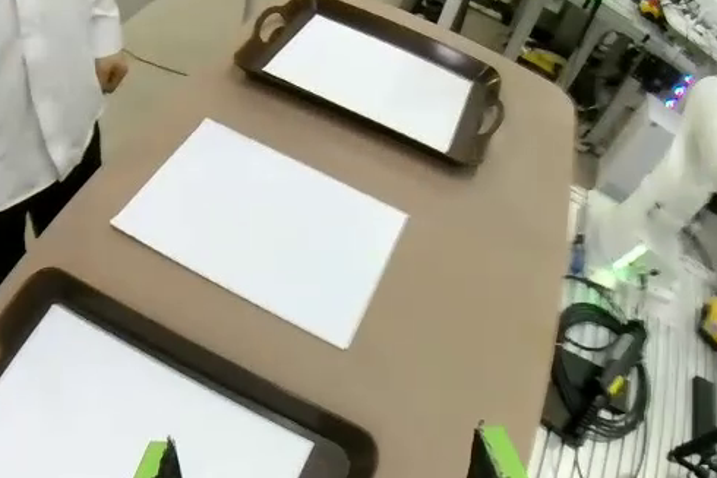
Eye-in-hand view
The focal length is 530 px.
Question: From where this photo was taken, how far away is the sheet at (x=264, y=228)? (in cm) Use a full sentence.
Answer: The sheet at (x=264, y=228) appears at a camera distance of 61.3 centimeters.

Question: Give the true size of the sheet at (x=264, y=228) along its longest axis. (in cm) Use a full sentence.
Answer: In the real world, the longest dimension of the sheet at (x=264, y=228) is about 30.1 centimeters.

